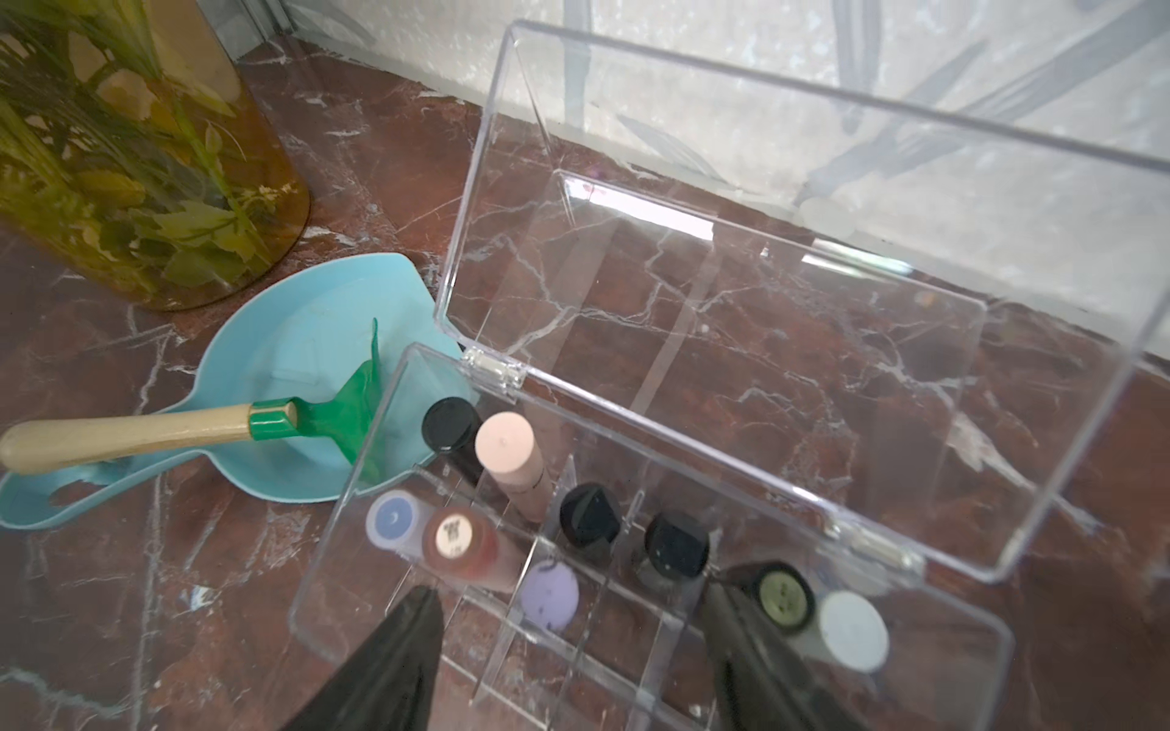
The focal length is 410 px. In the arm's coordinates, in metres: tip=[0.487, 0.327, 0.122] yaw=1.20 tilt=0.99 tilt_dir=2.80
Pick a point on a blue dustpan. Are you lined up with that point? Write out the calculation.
Blue dustpan: at (290, 346)
Spot straight below the gripper: (585, 612)
Error right in the image ≈ -0.182 m
Error up in the image ≈ 0.135 m
Image right, in the arm's axes = (cos(yaw), sin(yaw)) = (cos(1.20), sin(1.20)) = (0.362, 0.932)
Image up, in the arm's axes = (-sin(yaw), cos(yaw)) = (-0.932, 0.362)
Move = error right × image right + error up × image up = -0.182 × (0.362, 0.932) + 0.135 × (-0.932, 0.362) = (-0.192, -0.121) m
New position = tip + move = (0.487, 0.327) + (-0.192, -0.121) = (0.295, 0.206) m
Length of the move = √((-0.192)² + (-0.121)²) = 0.227 m
Lined up (within 0.02 m)? 0.227 ≥ 0.02, so no
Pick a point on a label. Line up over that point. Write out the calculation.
Label: at (453, 536)
Spot straight below the gripper: (585, 612)
Error right in the image ≈ -0.035 m
Error up in the image ≈ 0.016 m
Image right, in the arm's axes = (cos(yaw), sin(yaw)) = (cos(1.20), sin(1.20)) = (0.362, 0.932)
Image up, in the arm's axes = (-sin(yaw), cos(yaw)) = (-0.932, 0.362)
Move = error right × image right + error up × image up = -0.035 × (0.362, 0.932) + 0.016 × (-0.932, 0.362) = (-0.028, -0.027) m
New position = tip + move = (0.487, 0.327) + (-0.028, -0.027) = (0.459, 0.300) m
Length of the move = √((-0.028)² + (-0.027)²) = 0.039 m
Lined up to begin with (within 0.02 m)? 0.039 ≥ 0.02, so no
